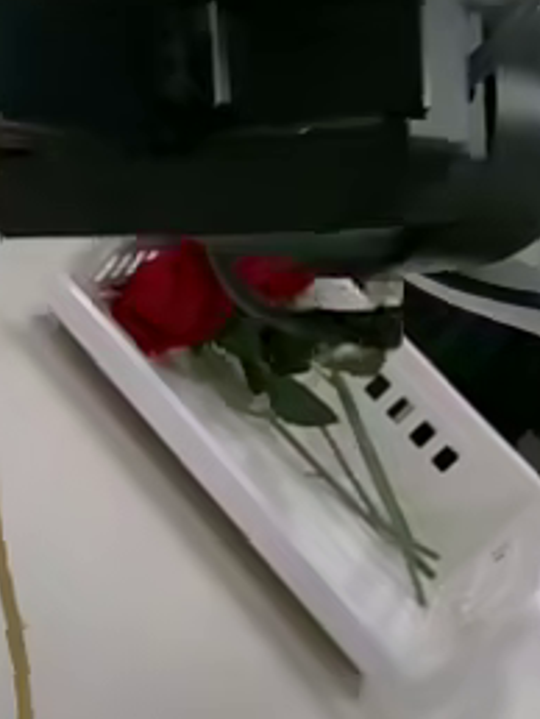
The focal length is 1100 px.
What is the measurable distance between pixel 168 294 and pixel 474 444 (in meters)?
0.284

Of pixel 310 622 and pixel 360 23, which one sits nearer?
pixel 360 23

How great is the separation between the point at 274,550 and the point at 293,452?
167 millimetres

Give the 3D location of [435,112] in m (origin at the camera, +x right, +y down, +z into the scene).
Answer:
(0.029, -0.044, 0.194)

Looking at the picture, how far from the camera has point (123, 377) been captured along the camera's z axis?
69.9 cm

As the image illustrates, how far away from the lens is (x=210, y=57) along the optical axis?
0.204 m

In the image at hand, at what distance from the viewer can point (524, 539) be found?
0.822 meters

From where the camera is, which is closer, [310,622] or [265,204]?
[265,204]

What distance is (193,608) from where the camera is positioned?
62.3cm

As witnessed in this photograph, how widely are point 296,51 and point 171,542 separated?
1.597 ft

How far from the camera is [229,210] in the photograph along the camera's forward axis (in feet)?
0.696

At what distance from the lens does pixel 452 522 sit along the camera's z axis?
0.901 meters

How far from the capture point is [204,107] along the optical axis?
0.677 ft

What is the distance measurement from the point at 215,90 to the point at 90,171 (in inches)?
1.47

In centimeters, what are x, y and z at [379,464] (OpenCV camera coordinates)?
(8.0, 7.6, 86.3)

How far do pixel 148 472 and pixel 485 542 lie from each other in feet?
1.047

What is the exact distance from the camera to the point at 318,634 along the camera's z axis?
2.327 ft

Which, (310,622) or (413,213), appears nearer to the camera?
(413,213)

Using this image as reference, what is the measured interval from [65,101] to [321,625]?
550mm

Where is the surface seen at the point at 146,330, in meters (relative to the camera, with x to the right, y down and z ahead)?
(-0.087, -0.021, 0.766)

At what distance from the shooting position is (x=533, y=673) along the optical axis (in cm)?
92.6
